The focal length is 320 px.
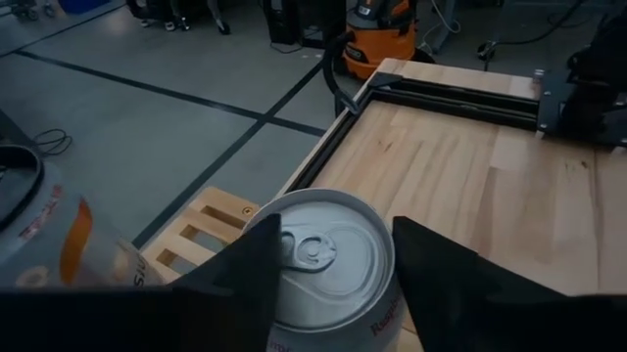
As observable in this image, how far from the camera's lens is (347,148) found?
1.897 feet

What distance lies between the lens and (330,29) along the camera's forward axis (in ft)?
8.893

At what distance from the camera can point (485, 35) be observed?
2607 millimetres

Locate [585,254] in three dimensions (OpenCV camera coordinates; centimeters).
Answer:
(33.6, 9.4, 39.0)

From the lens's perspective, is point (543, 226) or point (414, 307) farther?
point (543, 226)

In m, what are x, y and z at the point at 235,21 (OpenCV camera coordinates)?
(-0.874, -1.737, 3.457)

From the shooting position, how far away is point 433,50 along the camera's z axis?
250.9 centimetres

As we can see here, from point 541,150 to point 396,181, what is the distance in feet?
0.817

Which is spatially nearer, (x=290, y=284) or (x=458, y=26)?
(x=290, y=284)

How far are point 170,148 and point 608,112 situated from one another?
2.106 metres

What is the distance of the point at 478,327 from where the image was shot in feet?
0.201

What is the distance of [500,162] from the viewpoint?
511 mm

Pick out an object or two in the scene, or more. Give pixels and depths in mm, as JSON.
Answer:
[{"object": "slatted shelf", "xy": [201, 230], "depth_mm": 271}, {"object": "silver-topped can", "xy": [328, 258], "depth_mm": 100}]

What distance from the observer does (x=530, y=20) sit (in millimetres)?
2560

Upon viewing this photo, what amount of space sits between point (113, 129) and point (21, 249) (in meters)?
2.625

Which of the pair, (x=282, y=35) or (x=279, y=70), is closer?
(x=279, y=70)

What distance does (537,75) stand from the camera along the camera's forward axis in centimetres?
64.0

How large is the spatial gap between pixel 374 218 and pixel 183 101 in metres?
2.630
